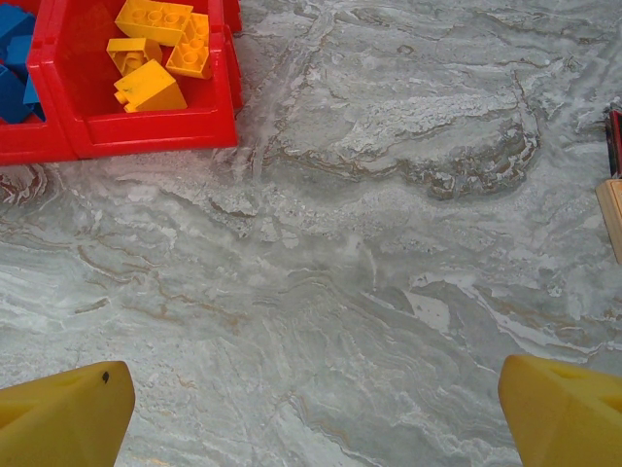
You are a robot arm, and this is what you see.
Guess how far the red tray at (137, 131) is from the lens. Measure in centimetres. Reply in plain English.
The distance from the camera to the red tray at (137, 131) is 27.1 cm.
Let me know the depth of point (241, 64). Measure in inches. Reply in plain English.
Point (241, 64) lies at roughly 13.5 in from the camera.
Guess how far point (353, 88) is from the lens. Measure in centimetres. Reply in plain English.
The distance between the lens and point (353, 88) is 32.9 cm.
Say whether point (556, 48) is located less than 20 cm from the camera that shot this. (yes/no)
No
